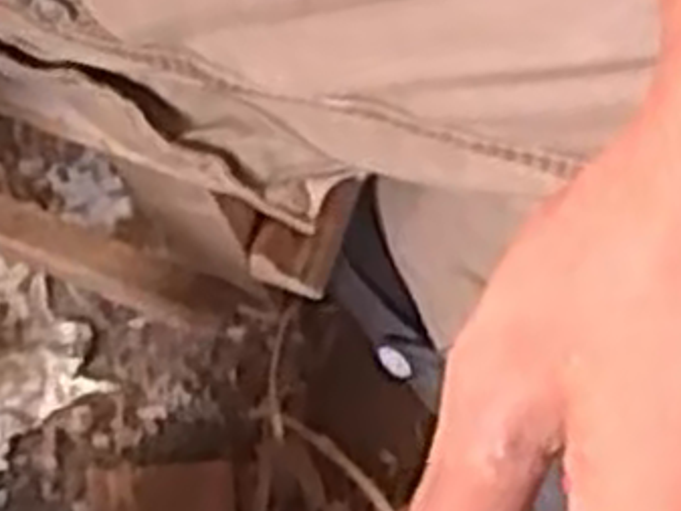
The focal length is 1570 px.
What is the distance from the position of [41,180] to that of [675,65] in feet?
1.627

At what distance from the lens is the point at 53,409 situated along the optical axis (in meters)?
0.682

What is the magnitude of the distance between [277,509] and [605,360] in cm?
43.6

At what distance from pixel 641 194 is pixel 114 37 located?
162 millimetres

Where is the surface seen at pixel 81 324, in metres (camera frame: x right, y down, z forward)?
(-0.113, 0.030, 0.690)

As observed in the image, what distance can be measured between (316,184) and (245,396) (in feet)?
0.981

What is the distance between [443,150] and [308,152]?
0.046 m

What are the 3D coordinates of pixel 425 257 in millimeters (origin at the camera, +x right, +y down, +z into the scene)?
(31, 1, 581)

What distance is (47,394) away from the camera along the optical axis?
0.683 m

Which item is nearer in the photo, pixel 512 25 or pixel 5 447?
pixel 512 25

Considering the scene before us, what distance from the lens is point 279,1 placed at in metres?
0.329

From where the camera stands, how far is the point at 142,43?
14.38 inches

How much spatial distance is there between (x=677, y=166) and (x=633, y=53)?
0.195 ft

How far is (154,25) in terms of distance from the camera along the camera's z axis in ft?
1.155

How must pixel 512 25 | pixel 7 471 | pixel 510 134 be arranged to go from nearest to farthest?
pixel 512 25
pixel 510 134
pixel 7 471

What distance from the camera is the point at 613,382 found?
25.1 cm

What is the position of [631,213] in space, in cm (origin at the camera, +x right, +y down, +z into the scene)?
(4.6, -0.7, 24.9)

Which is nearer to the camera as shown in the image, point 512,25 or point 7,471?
point 512,25

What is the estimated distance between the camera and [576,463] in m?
0.258

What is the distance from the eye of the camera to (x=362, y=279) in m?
0.634

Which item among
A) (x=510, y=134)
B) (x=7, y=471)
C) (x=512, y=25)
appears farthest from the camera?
(x=7, y=471)

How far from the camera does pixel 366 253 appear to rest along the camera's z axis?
62.2cm
